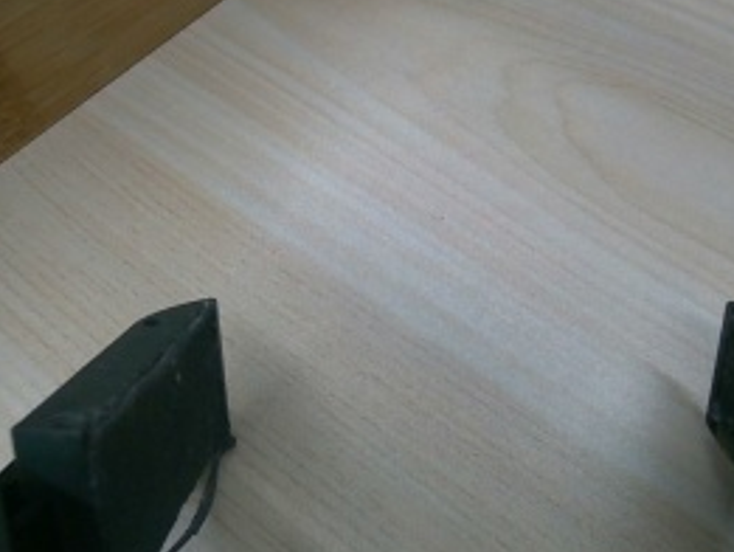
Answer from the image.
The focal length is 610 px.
Which is nearer to us in this shot, pixel (336, 294) or pixel (220, 437)?
pixel (220, 437)
Camera-to-pixel (653, 342) range, in meters?
0.131
So how far away from us is pixel (701, 57) in this picture, in meters?
0.172
How far away does pixel (367, 108) sit from the point where this was shot, in meters?
0.173
please estimate depth for pixel (91, 102)
Report lengths in meters.
0.185
Estimate the distance from the camera to pixel (153, 167). Report lengths in meters.
0.170
